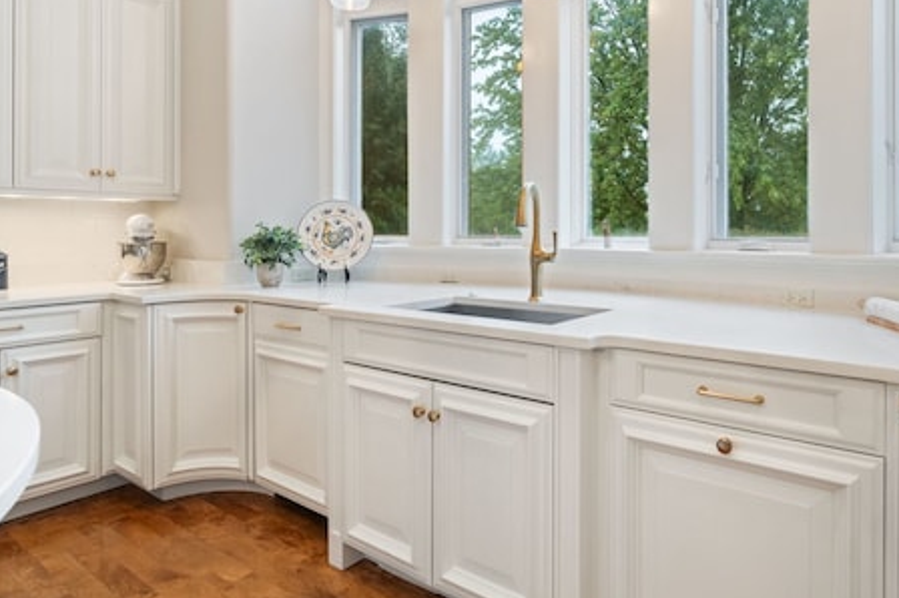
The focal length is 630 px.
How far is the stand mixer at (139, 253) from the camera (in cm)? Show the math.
Endpoints: (142, 213), (141, 284)
Actual size: about 32.7 cm
Size in pixels = sqrt((142 - 141)^2 + (284 - 213)^2) = 71 px
Distance from the camera = focal length * actual size / size in pixels = 630 * 32.7 / 71 = 290.2 cm
